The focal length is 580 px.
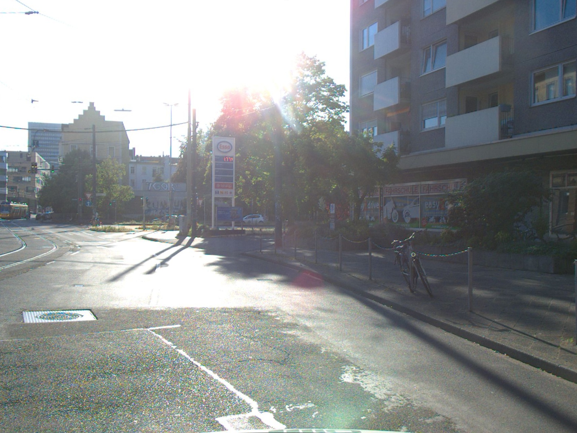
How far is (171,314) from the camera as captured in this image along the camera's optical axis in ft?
29.6

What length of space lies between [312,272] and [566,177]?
37.6 ft

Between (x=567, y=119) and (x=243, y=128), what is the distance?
35.7 meters

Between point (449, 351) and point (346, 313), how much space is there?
287cm

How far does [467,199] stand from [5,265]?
45.1 feet

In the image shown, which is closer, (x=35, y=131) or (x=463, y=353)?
(x=463, y=353)

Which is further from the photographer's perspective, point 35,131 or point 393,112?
point 35,131

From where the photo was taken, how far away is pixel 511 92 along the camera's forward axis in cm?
2597

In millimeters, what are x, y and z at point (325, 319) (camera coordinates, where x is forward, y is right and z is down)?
(8796, 555, 1478)

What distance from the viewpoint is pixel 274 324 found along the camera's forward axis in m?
8.32

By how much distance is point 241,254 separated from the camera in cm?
2467

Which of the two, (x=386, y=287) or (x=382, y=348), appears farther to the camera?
(x=386, y=287)

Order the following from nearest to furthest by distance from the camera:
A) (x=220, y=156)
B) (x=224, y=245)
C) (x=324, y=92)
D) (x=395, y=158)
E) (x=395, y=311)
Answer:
(x=395, y=311) → (x=395, y=158) → (x=224, y=245) → (x=220, y=156) → (x=324, y=92)

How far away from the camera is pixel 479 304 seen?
980 centimetres

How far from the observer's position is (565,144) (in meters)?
19.8

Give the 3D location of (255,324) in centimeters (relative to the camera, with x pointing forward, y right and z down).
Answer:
(838, -48, 147)

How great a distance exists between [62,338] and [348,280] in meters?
7.76

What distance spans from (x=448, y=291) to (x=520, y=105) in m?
14.9

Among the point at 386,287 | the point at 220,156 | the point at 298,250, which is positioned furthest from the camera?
the point at 220,156

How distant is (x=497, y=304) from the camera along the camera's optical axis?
978 cm

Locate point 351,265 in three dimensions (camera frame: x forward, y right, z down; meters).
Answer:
(17.41, 1.87, 1.40)

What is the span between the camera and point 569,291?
1127 centimetres

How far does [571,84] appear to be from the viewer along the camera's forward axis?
21.7 meters
